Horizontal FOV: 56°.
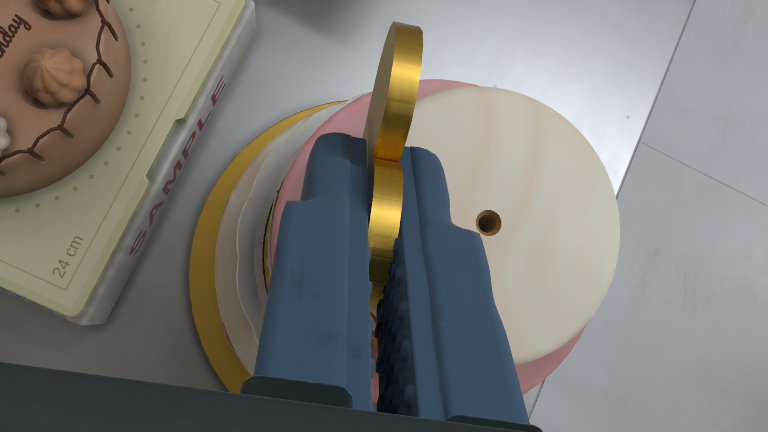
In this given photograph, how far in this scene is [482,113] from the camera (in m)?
0.257

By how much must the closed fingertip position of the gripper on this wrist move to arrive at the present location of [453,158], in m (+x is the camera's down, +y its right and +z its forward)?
(-0.013, 0.027, 0.100)

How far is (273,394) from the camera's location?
78 millimetres

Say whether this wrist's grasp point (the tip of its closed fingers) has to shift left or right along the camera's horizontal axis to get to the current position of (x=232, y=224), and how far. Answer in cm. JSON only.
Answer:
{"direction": "left", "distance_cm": 9.1}

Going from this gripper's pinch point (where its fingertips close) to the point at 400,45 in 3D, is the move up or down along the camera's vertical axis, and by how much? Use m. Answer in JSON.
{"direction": "up", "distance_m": 0.023}

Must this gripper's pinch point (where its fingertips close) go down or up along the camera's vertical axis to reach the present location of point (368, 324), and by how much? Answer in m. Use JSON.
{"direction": "down", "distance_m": 0.022}

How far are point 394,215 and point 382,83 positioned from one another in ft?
0.096

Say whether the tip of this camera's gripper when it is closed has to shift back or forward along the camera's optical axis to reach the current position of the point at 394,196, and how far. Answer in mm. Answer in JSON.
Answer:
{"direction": "back", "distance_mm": 30}

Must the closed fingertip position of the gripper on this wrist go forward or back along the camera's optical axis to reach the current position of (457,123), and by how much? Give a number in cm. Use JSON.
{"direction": "forward", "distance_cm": 10.2}

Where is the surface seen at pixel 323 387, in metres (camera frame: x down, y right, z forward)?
(0.019, -0.007, 0.081)

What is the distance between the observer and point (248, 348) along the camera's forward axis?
440 mm

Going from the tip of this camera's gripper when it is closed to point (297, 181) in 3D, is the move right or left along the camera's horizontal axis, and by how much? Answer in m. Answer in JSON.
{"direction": "left", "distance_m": 0.034}

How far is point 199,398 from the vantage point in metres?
0.064

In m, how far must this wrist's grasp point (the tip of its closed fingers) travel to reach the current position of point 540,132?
0.124

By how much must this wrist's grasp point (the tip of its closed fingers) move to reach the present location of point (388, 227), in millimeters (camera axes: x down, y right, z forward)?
(9, 4, -32)

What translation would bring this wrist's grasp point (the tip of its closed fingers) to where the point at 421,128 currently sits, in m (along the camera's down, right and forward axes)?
(-0.023, 0.016, 0.100)

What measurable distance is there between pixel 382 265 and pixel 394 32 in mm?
43

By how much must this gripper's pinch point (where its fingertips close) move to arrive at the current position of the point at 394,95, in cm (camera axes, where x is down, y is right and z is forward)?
(-1.4, 0.5, -2.7)

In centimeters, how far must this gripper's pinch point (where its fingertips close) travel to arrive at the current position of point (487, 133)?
11.3
